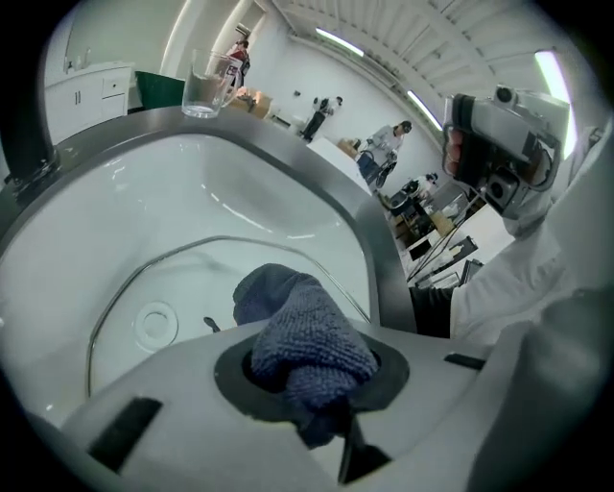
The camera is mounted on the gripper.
> How much deeper does the point at column 347, row 138 sit in the image than the point at column 369, row 119 (inches)? Leave out the unit.
25.2
> which one closer to camera, the point at column 327, row 134 or the point at column 193, row 140?
point at column 193, row 140
> Estimate depth: the point at column 184, row 152. [inches] Leave out the unit.
5.8
> Tell me how far into the scene the point at column 294, row 179 sits, measured from the camera. [inches] Leave out the unit.
8.6
> please estimate depth for the point at column 199, row 154
[inches] Leave out the unit.
6.5
> distance the point at column 369, row 119 and the point at column 193, row 140
[inches] Leave out the unit.
204.9
